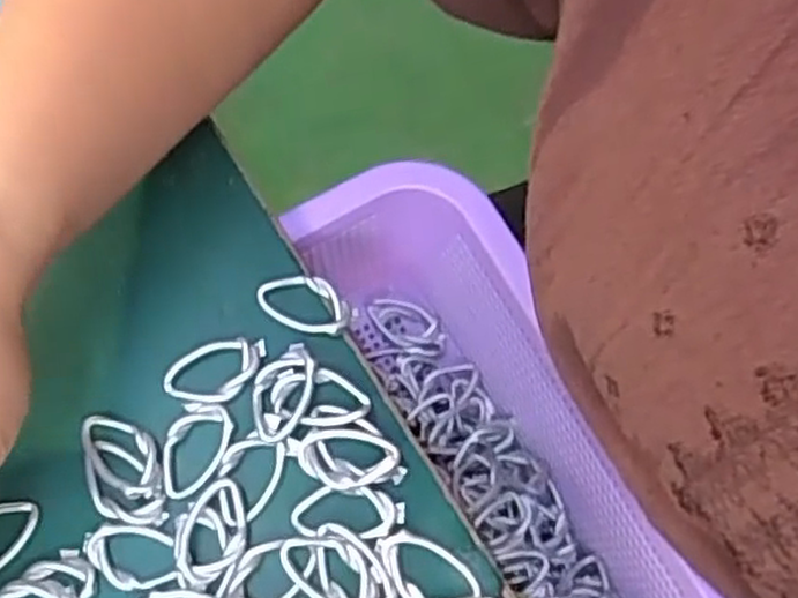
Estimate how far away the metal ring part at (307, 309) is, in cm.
29.3
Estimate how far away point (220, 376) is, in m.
0.285
